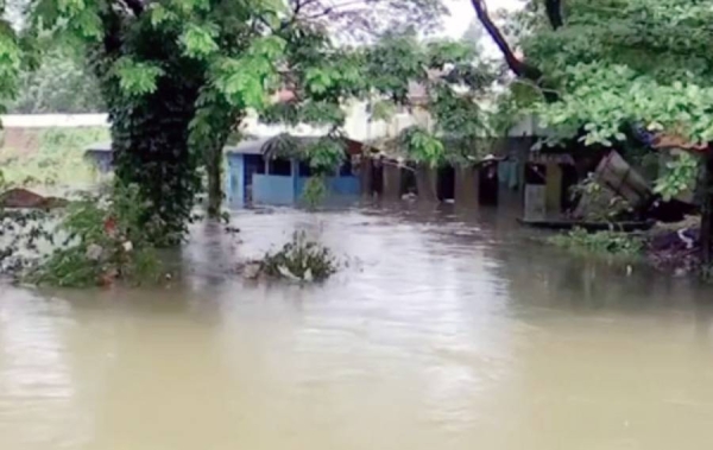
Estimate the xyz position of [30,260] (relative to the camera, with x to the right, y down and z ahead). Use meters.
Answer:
(-3.65, 0.40, 10.66)

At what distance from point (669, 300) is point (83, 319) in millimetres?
5653

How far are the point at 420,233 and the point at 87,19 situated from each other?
9.82m

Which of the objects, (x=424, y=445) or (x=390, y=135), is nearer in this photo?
(x=424, y=445)

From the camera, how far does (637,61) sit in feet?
28.3

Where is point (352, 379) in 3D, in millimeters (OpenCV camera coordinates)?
(-28, 1032, 6363)

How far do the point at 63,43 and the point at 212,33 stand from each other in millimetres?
1128

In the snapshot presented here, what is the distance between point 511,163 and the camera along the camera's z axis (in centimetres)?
2289

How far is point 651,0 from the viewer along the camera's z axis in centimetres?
804

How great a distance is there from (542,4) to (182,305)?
9.63m

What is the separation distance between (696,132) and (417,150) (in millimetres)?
2502

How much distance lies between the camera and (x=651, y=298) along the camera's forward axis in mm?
9719

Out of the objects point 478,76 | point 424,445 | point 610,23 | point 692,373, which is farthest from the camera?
point 478,76

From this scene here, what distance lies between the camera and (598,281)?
10914 mm

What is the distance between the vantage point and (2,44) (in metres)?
6.86

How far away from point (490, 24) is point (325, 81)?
763 cm

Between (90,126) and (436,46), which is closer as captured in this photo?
(436,46)

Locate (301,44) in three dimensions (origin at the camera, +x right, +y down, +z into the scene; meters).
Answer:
(-0.51, -1.67, 8.80)

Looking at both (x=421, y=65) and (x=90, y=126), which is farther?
(x=90, y=126)

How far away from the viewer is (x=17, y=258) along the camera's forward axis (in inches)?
425

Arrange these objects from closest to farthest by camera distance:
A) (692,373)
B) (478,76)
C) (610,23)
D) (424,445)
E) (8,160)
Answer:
(424,445) < (692,373) < (610,23) < (478,76) < (8,160)

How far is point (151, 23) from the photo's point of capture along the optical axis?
8.27m

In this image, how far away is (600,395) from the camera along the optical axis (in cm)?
606
